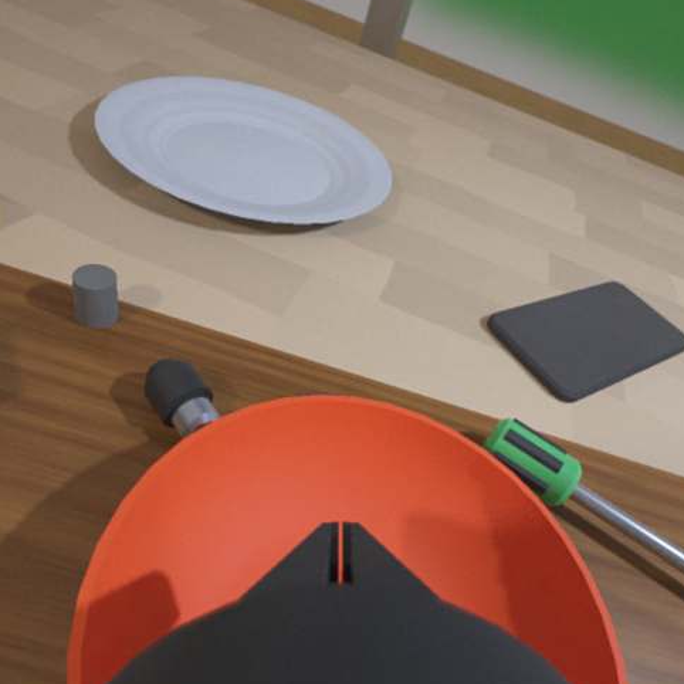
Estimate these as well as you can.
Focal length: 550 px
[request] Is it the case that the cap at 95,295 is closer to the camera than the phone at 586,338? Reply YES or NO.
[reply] YES.
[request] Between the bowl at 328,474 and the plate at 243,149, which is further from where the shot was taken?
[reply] The plate.
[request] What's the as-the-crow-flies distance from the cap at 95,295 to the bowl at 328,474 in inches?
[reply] About 5.4 inches.
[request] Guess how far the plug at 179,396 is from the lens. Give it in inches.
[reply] About 9.1 inches.
